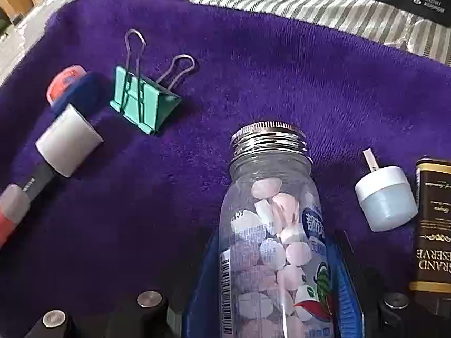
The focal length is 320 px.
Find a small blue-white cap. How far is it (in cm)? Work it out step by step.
Position in the image: (388, 198)
Edge pixels: (357, 199), (406, 177)
Apparent size = sqrt((406 - 357)**2 + (199 - 177)**2) = 54 px
True size ~ 2.3 cm
Depth = focal length * true size / apparent size = 320 * 2.3 / 54 = 13.6 cm
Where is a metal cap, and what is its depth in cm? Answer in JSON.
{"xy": [268, 139], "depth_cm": 11.6}
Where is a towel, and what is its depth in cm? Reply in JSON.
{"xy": [319, 82], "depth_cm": 16.8}
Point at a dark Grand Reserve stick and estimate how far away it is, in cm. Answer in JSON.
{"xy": [438, 225], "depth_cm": 12.8}
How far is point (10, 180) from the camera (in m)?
0.170
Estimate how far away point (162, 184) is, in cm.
15.9
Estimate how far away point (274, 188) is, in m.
0.103
